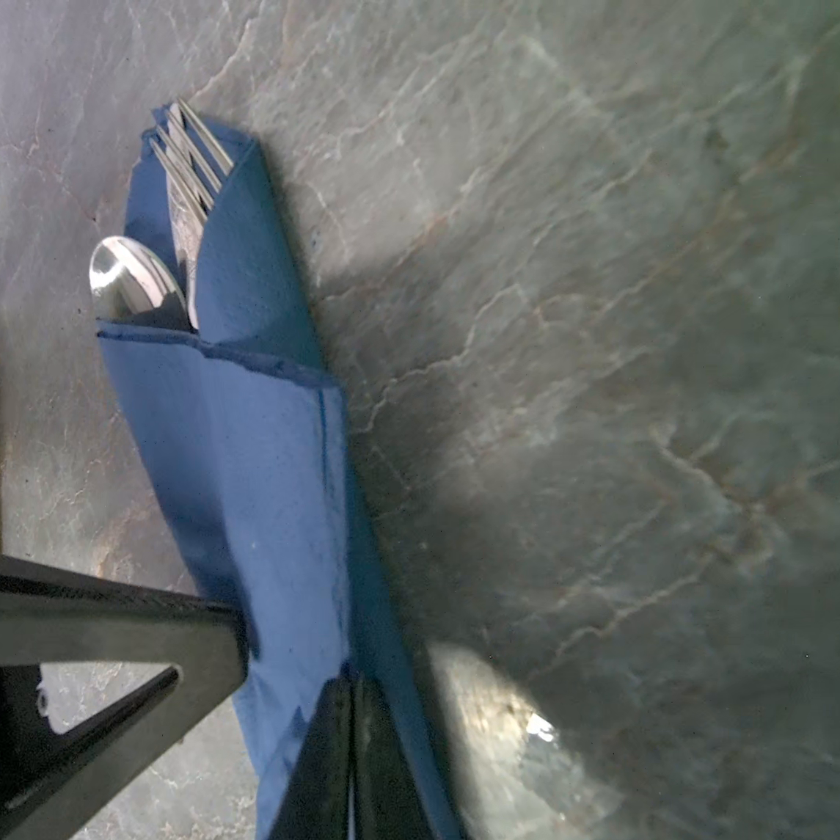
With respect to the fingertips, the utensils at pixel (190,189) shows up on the left side of the frame.
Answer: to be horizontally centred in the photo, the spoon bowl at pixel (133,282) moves right.
